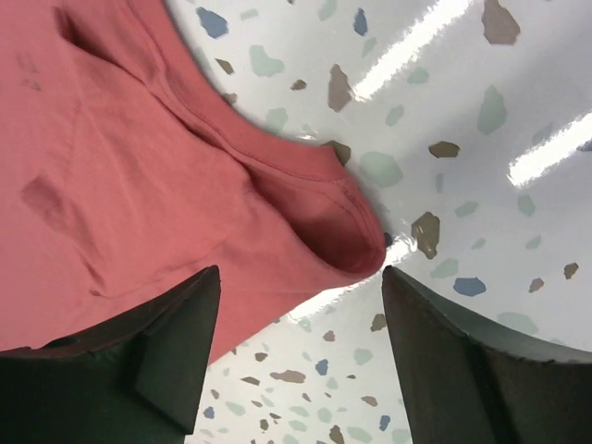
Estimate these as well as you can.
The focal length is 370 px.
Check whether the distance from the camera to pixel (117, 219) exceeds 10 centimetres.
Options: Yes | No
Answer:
Yes
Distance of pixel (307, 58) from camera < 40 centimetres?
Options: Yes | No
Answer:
Yes
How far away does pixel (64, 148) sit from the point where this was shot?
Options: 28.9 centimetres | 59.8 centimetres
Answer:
28.9 centimetres
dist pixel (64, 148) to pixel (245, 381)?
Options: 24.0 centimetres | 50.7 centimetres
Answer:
24.0 centimetres
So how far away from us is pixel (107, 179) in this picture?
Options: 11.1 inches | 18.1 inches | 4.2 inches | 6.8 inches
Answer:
11.1 inches
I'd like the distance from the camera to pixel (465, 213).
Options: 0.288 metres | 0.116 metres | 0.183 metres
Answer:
0.183 metres
